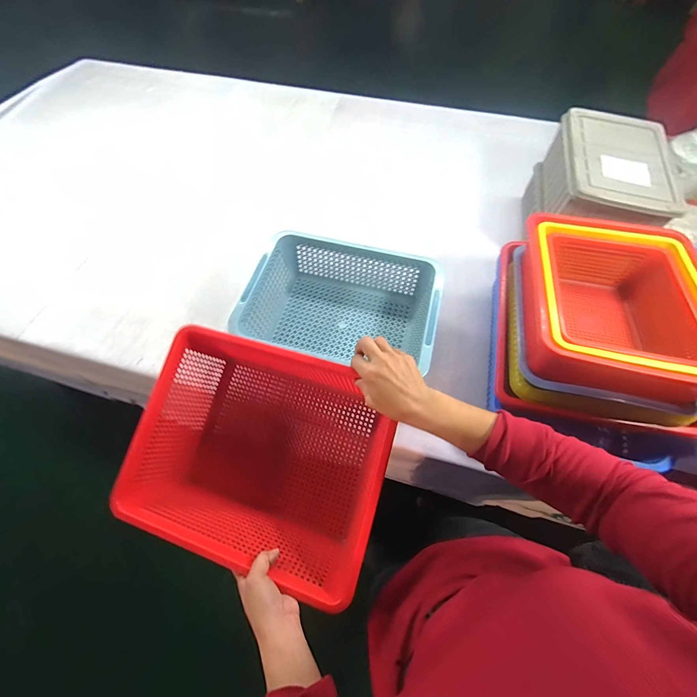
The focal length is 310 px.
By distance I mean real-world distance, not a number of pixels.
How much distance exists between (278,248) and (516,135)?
35.90 inches

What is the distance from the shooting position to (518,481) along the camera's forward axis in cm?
32.6

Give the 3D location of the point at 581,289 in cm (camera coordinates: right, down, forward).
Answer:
(46.6, -11.8, 62.1)

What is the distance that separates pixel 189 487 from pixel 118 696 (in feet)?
4.844

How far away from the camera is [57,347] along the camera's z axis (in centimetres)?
74.3

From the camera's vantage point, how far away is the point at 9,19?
141.1 centimetres

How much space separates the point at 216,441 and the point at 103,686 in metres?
1.503

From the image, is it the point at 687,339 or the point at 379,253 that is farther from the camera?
the point at 379,253

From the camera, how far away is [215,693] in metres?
1.388

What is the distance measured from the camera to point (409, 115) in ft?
3.767

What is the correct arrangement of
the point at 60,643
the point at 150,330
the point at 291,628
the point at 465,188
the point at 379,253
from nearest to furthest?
the point at 291,628, the point at 379,253, the point at 150,330, the point at 465,188, the point at 60,643

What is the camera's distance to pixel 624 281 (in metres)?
0.601

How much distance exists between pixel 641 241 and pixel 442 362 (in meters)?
0.429

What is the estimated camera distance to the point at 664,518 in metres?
0.237

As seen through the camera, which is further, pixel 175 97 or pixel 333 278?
pixel 175 97

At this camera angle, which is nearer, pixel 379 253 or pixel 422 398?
pixel 422 398

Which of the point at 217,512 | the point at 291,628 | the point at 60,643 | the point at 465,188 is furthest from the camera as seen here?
the point at 60,643

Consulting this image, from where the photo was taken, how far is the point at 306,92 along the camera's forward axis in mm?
1203

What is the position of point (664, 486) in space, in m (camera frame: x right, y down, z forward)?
(0.268, 0.117, 0.264)

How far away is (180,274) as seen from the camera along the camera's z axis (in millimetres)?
897

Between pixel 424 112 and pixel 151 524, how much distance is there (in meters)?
1.444

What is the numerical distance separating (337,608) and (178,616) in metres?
1.729

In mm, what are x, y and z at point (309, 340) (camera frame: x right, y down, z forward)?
(-92, -18, 725)
